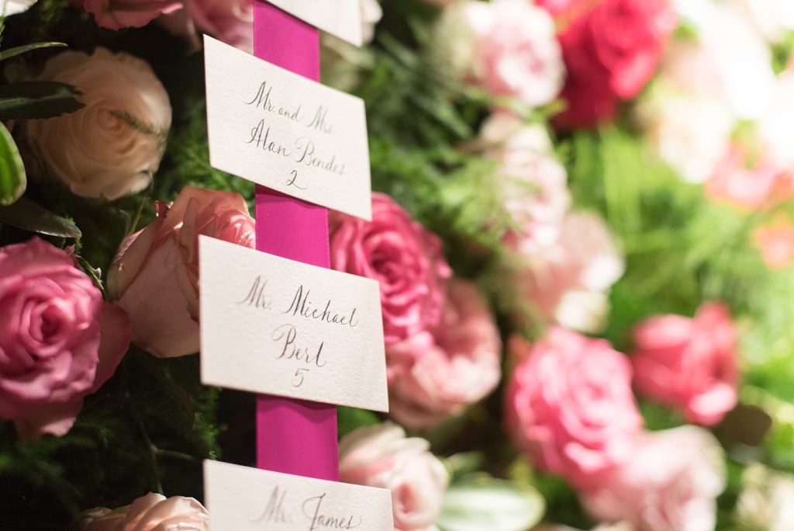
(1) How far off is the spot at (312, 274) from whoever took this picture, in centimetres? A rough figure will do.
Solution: about 46cm
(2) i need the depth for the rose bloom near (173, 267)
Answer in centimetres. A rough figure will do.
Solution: about 46cm
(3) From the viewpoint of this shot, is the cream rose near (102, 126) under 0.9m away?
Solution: yep
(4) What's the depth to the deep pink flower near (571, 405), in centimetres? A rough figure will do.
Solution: about 68cm
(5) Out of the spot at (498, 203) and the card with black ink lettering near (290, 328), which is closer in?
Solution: the card with black ink lettering near (290, 328)
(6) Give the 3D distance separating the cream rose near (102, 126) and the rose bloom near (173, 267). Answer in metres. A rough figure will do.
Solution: about 0.08m
